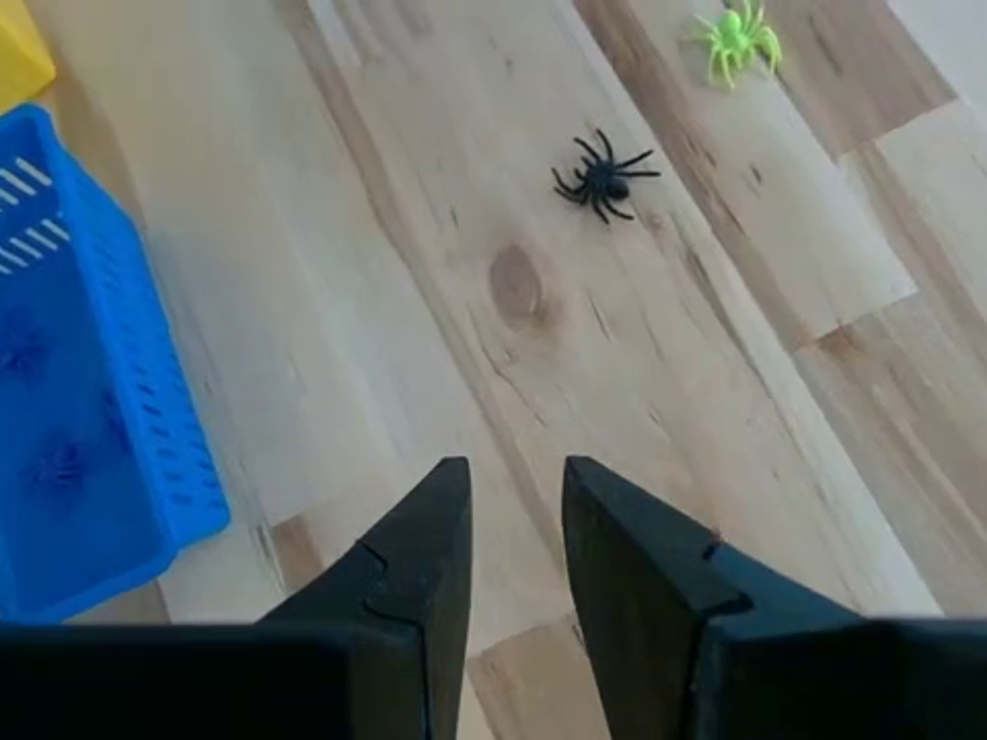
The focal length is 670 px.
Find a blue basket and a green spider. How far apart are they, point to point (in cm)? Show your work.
Blue basket: pixel (7, 486), depth ≈ 24.5 cm
Green spider: pixel (743, 38), depth ≈ 22.7 cm
Gap across the image ≈ 30.8 cm
Depth gap = 24.5 - 22.7 = 1.8 cm
Distance = sqrt(gap across the image^2 + depth gap^2) = sqrt(30.8^2 + 1.8^2) = 30.9 cm
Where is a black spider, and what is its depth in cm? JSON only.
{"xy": [605, 173], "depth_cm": 22.7}
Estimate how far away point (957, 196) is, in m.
0.206
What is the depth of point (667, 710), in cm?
6.6
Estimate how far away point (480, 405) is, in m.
0.221
